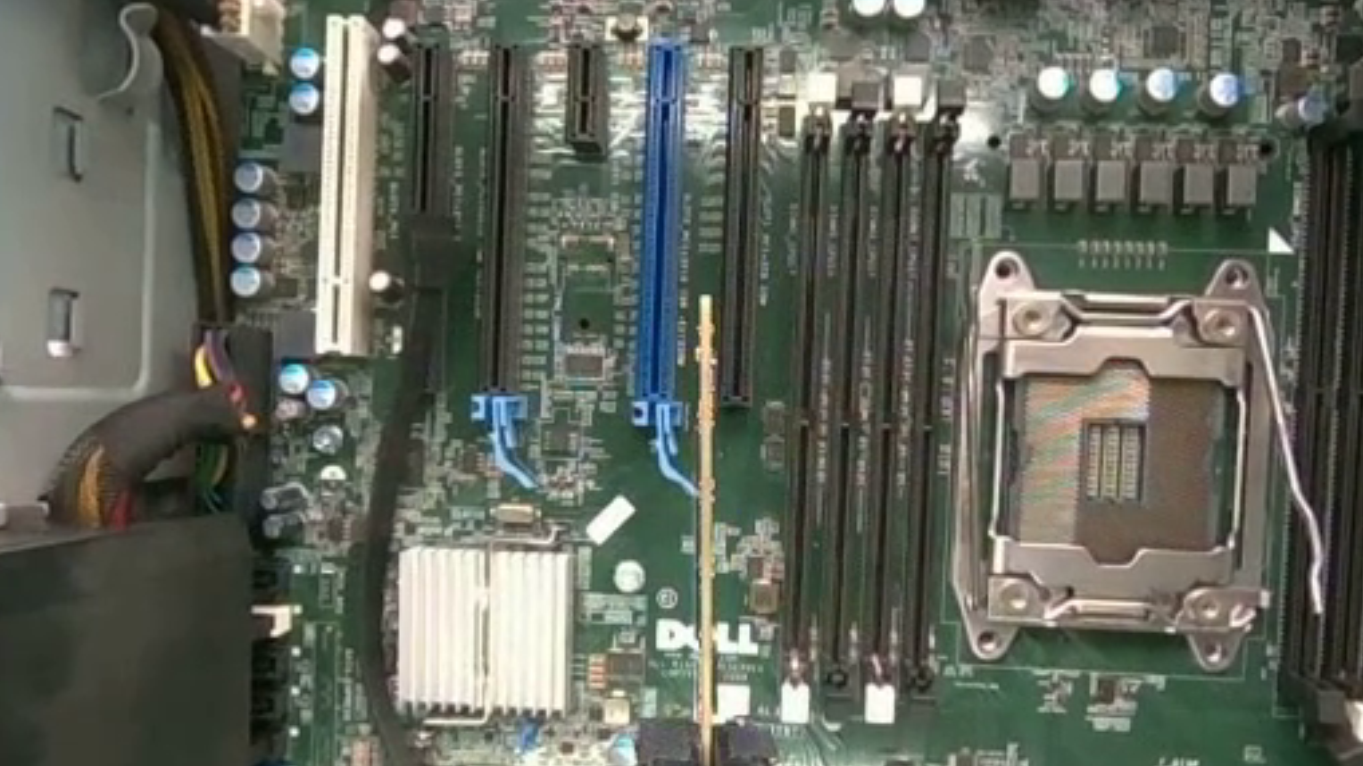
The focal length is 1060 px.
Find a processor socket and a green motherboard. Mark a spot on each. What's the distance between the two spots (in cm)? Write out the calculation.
Processor socket: pixel (1112, 475), depth ≈ 26.3 cm
Green motherboard: pixel (1123, 751), depth ≈ 26.8 cm
Offset in the image plane ≈ 7.1 cm
Depth offset = 26.8 - 26.3 = 0.5 cm
Total distance = √(offset in the image plane² + depth offset²) = √(7.1² + 0.5²) = 7.1 cm
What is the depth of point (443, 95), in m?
0.273
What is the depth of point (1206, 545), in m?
0.262
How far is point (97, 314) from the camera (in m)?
0.238
